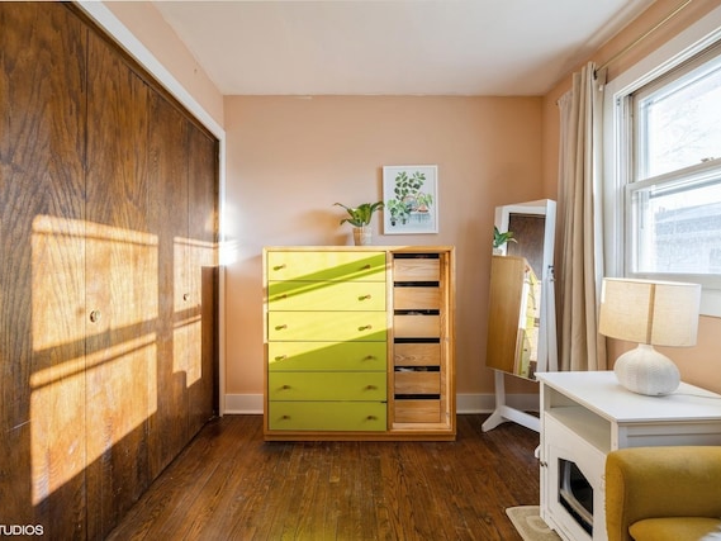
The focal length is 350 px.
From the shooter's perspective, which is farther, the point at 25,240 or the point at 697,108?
the point at 697,108

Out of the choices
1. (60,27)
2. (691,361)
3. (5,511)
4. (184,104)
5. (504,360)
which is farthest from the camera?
(504,360)

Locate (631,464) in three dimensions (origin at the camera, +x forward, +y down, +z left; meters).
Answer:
(1.07, 0.57, -0.79)

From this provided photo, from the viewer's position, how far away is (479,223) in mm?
2877

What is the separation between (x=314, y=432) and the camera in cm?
235

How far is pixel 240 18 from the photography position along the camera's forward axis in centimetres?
190

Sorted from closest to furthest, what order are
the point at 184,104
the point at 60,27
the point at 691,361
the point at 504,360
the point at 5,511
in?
the point at 5,511
the point at 60,27
the point at 691,361
the point at 184,104
the point at 504,360

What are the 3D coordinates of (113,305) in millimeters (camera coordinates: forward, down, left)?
(1494, 155, 1078)

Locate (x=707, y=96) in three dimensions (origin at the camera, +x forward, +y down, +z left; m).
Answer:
(1.67, -0.78, -1.56)

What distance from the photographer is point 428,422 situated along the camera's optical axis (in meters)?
2.46

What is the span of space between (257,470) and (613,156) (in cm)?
272

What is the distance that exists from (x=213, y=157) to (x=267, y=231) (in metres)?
0.69

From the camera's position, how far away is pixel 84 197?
4.33 ft

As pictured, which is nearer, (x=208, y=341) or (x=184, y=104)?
(x=184, y=104)

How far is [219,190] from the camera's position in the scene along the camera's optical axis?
2698 mm

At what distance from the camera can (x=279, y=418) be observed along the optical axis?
233 centimetres

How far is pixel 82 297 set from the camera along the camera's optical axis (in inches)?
51.8

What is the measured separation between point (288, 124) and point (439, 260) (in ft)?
5.23

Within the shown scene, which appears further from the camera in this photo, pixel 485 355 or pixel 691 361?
pixel 485 355

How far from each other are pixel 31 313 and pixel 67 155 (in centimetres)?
58

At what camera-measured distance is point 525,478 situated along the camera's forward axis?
79.3 inches

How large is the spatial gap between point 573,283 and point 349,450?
175 cm

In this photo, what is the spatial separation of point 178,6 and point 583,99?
7.78 feet
